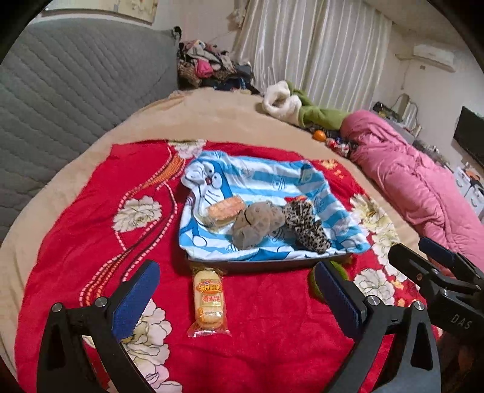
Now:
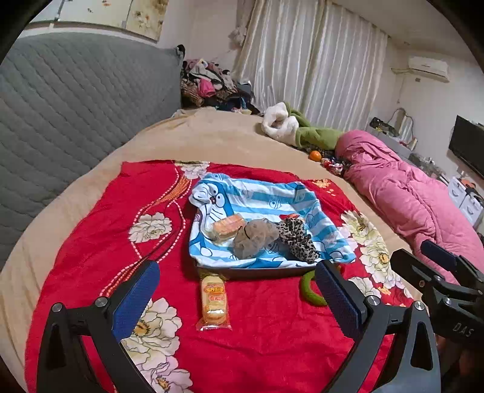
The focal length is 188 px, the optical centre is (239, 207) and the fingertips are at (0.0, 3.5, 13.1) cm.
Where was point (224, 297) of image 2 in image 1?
[221, 297]
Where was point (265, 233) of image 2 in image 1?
[269, 218]
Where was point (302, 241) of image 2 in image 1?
[312, 227]
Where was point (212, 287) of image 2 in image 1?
[206, 285]
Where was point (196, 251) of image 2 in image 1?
[187, 241]
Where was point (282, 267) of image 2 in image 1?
[289, 259]
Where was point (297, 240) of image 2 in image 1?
[305, 227]
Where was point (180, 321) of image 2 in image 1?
[170, 325]
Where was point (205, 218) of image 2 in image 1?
[199, 201]
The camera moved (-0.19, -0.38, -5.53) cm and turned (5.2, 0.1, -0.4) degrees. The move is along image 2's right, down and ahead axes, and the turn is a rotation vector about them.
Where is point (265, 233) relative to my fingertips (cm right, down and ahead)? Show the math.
Same point in image 1: (269, 218)
Lens distortion: small
Corrected for the turn = (269, 218) rotated by (-5.2, -0.1, 0.4) degrees = (269, 235)
Disparity in x = 269 - 265 = 4 px, too small to triangulate
Depth by eye: about 33.6 cm
Right of the camera = (x - centre x) * depth / focal length = (265 - 239) * 33.6 / 188 = 4.6 cm
Down from the camera = (y - centre y) * depth / focal length = (233 - 207) * 33.6 / 188 = 4.6 cm
Offset = (right, down, depth) - fingertips = (4.6, 4.6, 33.6) - (0.0, 3.5, 13.1) = (4.6, 1.1, 20.5) cm
Between the fingers? no
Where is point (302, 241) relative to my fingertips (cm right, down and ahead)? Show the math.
Same point in image 1: (312, 227)
Lens distortion: small
Corrected for the turn = (312, 227) rotated by (-5.2, -0.1, 0.4) degrees = (312, 245)
Disparity in x = 312 - 302 = 10 px
Pixels from centre = 312 - 239 = 73 px
Depth = (focal length * move right - pixels from centre * move ahead) / disparity = (188 * (-0.19) - 73 * (-5.53)) / 10 = (-35.72 - (-403.69)) / 10 = 367.97 / 10 = 36.8 cm
Right of the camera: about 13.2 cm
Down from the camera: about 7.0 cm
Offset = (right, down, depth) - fingertips = (13.2, 7.0, 36.8) - (0.0, 3.5, 13.1) = (13.2, 3.5, 23.7) cm
Between the fingers? no
